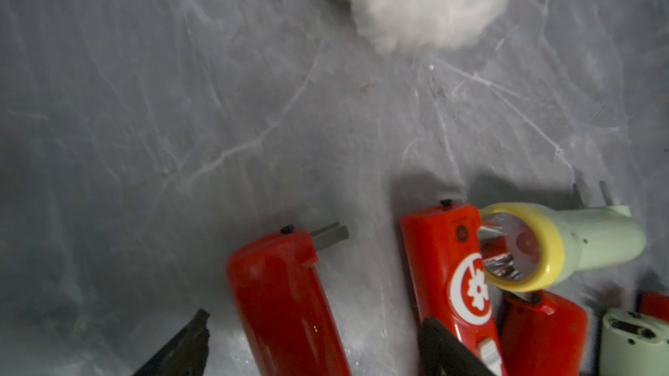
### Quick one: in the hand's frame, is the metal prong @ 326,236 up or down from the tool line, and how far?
0.4 inches up in the wrist view.

